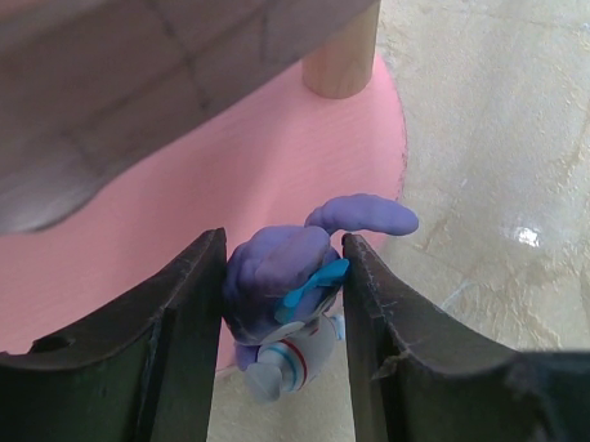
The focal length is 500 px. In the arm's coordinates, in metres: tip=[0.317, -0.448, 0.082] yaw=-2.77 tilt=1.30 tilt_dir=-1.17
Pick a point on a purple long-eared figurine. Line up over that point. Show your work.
Purple long-eared figurine: pixel (280, 280)
Spot straight below the gripper: (284, 244)
Offset right in the picture ≈ 0.001 m
Offset up in the picture ≈ -0.016 m
Picture right, in the arm's axes = (cos(yaw), sin(yaw)) = (cos(-2.77), sin(-2.77)) = (-0.932, -0.363)
Picture up, in the arm's axes = (-sin(yaw), cos(yaw)) = (0.363, -0.932)
Move = offset right × picture right + offset up × picture up = 0.001 × (-0.932, -0.363) + (-0.016) × (0.363, -0.932) = (-0.007, 0.015) m
Target = tip + move = (0.317, -0.448) + (-0.007, 0.015) = (0.310, -0.433) m
Length of the move = √((-0.007)² + 0.015²) = 0.017 m
Lined up to begin with (within 0.02 m)? 0.017 < 0.02, so yes
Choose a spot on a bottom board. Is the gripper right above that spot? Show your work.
Bottom board: pixel (125, 249)
Spot straight below the gripper: (284, 244)
Offset right in the picture ≈ -0.065 m
Offset up in the picture ≈ 0.009 m
Picture right, in the arm's axes = (cos(yaw), sin(yaw)) = (cos(-2.77), sin(-2.77)) = (-0.932, -0.363)
Picture up, in the arm's axes = (-sin(yaw), cos(yaw)) = (0.363, -0.932)
Move = offset right × picture right + offset up × picture up = -0.065 × (-0.932, -0.363) + 0.009 × (0.363, -0.932) = (0.064, 0.015) m
Target = tip + move = (0.317, -0.448) + (0.064, 0.015) = (0.381, -0.433) m
Length of the move = √(0.064² + 0.015²) = 0.066 m
Lined up (within 0.02 m)? 0.066 ≥ 0.02, so no
